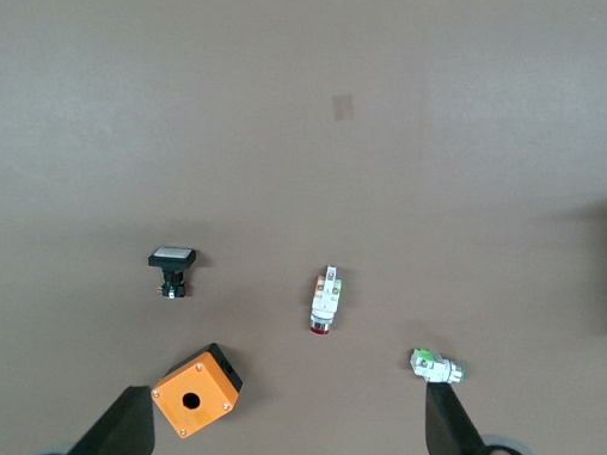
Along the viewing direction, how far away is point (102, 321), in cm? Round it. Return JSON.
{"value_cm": 62}
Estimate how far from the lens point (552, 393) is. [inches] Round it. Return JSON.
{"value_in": 23}
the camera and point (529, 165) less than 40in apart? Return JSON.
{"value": true}
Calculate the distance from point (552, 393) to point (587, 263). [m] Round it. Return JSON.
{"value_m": 0.18}
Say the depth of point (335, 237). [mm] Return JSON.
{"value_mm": 585}
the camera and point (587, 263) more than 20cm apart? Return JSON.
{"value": true}
